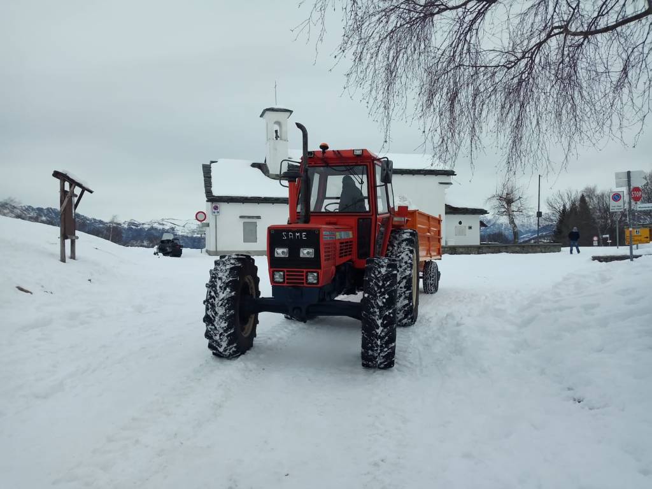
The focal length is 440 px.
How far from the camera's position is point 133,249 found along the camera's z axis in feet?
75.9

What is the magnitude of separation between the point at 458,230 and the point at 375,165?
2909cm

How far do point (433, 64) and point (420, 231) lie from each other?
11.6ft

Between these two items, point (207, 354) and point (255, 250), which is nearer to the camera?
point (207, 354)

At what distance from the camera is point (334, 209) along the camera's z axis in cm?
592

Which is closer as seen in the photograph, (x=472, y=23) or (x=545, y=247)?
(x=472, y=23)

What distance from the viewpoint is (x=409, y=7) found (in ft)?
16.5

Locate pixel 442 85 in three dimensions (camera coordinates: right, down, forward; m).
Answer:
(1.47, -2.01, 5.50)

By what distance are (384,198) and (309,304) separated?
2211 millimetres

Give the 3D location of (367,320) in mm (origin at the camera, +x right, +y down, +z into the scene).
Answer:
(436, 807, 4621)

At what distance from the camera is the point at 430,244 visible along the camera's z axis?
9391 millimetres

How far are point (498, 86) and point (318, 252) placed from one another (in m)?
3.23

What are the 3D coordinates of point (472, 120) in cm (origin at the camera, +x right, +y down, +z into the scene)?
(188, -159, 558)

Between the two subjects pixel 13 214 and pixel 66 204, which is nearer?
pixel 66 204

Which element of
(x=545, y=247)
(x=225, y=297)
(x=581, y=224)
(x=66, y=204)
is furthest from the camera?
(x=581, y=224)

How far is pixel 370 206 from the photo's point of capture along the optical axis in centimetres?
576

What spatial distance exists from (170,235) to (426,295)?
1960 centimetres

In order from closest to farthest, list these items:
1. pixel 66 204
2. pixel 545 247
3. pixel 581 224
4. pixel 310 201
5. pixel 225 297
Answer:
pixel 225 297
pixel 310 201
pixel 66 204
pixel 545 247
pixel 581 224

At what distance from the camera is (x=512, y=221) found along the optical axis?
42.6m

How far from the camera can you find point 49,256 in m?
9.62

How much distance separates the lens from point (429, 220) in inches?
368

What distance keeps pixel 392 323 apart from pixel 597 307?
2.57 m

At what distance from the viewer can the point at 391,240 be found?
6633 mm
